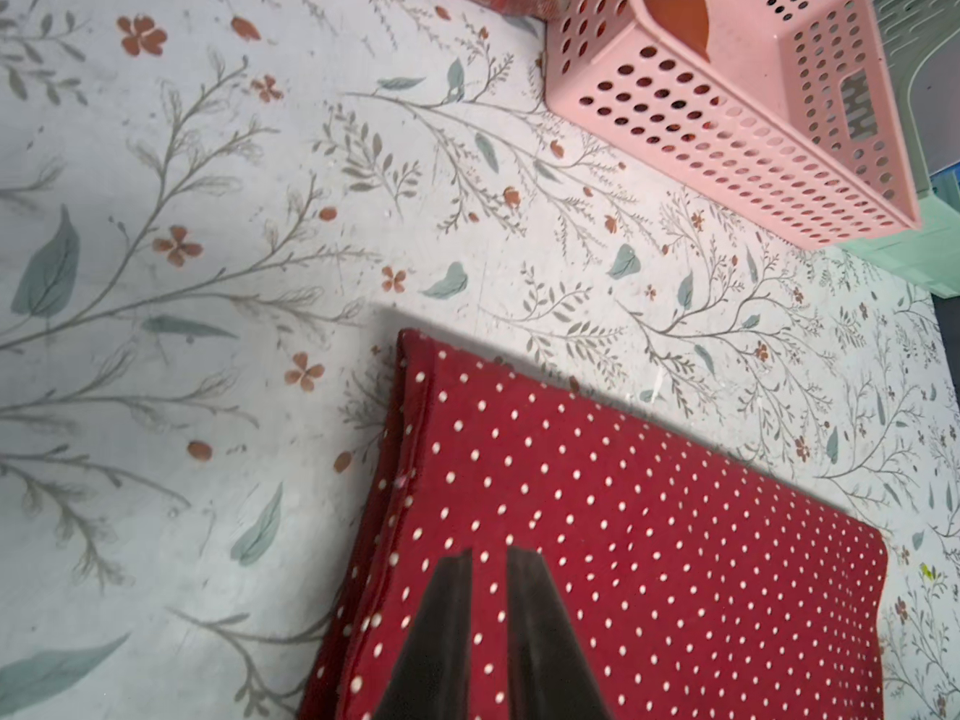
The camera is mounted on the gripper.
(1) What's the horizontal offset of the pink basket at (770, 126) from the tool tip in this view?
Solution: 174 millimeters right
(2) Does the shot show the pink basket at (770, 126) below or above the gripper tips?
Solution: above
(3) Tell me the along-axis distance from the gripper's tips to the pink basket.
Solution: roughly 246 millimeters
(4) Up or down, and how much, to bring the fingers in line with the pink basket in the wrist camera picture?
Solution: 43 millimeters up
